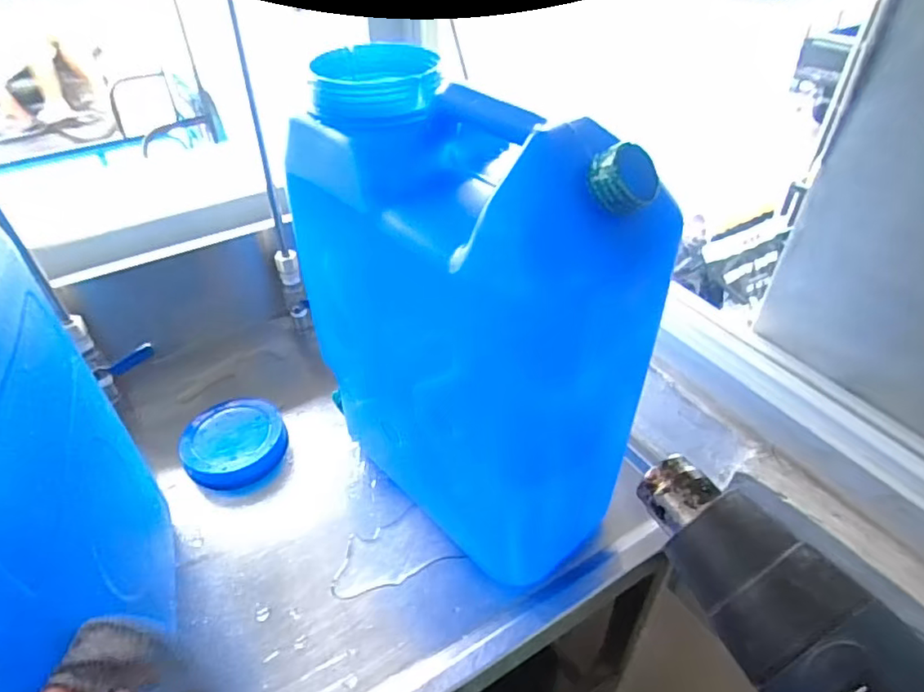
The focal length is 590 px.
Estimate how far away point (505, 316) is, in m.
0.461
